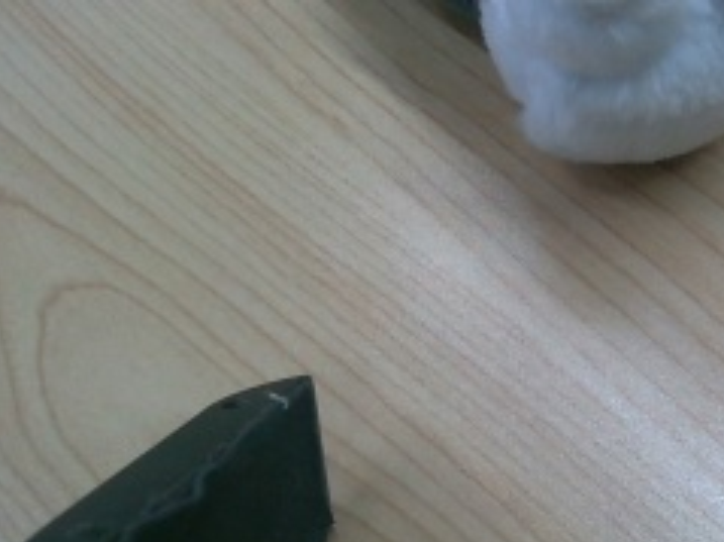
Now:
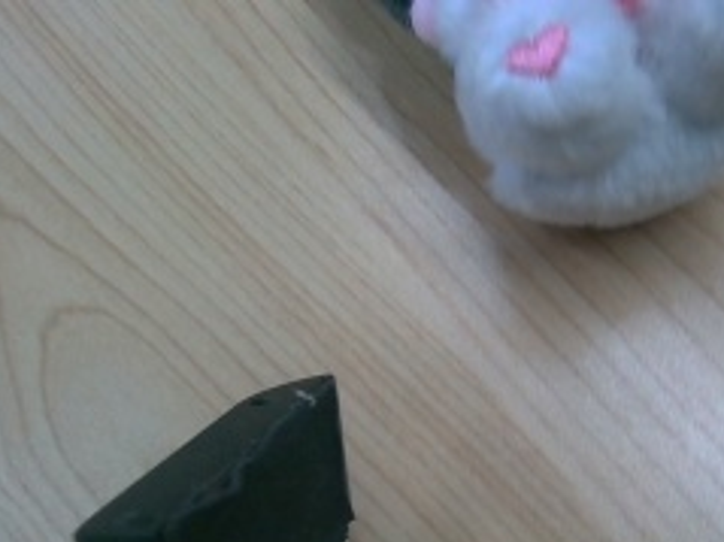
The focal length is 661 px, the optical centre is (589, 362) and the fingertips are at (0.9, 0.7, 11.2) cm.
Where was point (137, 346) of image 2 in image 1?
[145, 318]
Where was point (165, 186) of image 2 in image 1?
[175, 164]
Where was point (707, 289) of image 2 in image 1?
out of view
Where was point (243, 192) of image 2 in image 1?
[258, 164]
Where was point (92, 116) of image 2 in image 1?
[100, 105]
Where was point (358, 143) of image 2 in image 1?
[376, 113]
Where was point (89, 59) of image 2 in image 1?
[97, 54]
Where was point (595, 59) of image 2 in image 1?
out of view
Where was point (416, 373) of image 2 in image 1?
[450, 326]
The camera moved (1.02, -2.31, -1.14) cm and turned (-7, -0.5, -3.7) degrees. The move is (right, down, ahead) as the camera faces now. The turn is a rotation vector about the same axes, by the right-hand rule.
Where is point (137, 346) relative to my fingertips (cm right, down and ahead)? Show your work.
Same point in image 1: (145, 318)
Lens distortion: small
Corrected for the turn = (145, 318) rotated by (7, 0.5, 3.7) degrees = (152, 207)
Disparity in y = 207 - 346 = -139 px
Pixels from centre = 207 - 362 = -155 px
Depth = (focal length * move down - pixels from centre * move ahead) / disparity = (661 * (-2.31) - (-155) * (-1.14)) / (-139) = (-1526.91 - 176.7) / (-139) = -1703.61 / (-139) = 12.3 cm
Right of the camera = (x - centre x) * depth / focal length = (137 - 589) * 12.3 / 661 = -8.4 cm
Down from the camera = (y - centre y) * depth / focal length = (346 - 362) * 12.3 / 661 = -0.3 cm
From the fingertips = (right, down, depth) - fingertips = (-8.4, -0.3, 12.3) - (0.9, 0.7, 11.2) = (-9.3, -1.0, 1.1) cm
If I closed now, would that point be between the fingertips? no
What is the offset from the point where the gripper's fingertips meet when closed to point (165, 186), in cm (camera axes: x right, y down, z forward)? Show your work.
Same point in image 1: (175, 164)
Lens distortion: small
Corrected for the turn = (175, 164) rotated by (7, 0.5, 3.7) degrees = (180, 46)
Disparity in y = 46 - 186 = -140 px
Pixels from centre = 46 - 362 = -316 px
Depth = (focal length * move down - pixels from centre * move ahead) / disparity = (661 * (-2.31) - (-316) * (-1.14)) / (-140) = (-1526.91 - 360.24) / (-140) = -1887.15 / (-140) = 13.5 cm
Right of the camera = (x - centre x) * depth / focal length = (165 - 589) * 13.5 / 661 = -8.7 cm
Down from the camera = (y - centre y) * depth / focal length = (186 - 362) * 13.5 / 661 = -3.6 cm
From the fingertips = (right, down, depth) - fingertips = (-8.7, -3.6, 13.5) - (0.9, 0.7, 11.2) = (-9.6, -4.3, 2.3) cm
If I closed now, would that point be between the fingertips? no
